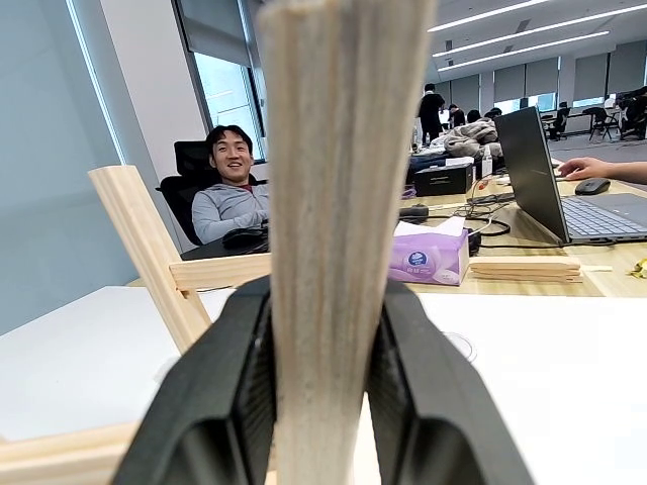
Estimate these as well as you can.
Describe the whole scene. A dark gripper is holding a pale wooden piece upright over a white table, with more wooden pieces joined together on the left. Behind it, a smiling man sits in a black office chair beside a wooden desk with a computer and other items. The background is a large office with windows, ceiling lights and more people.
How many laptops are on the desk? There is one laptop on the desk.
Determine the distance from the leg near (333,182) to the surface at (379,263). 19 mm
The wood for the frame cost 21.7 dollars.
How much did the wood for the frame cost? The wood for the frame cost 21.7 dollars.
What's the spatial distance between the surface at (200,340) and the surface at (381,330)? 38 mm
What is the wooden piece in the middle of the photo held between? The dark gripper's two fingers
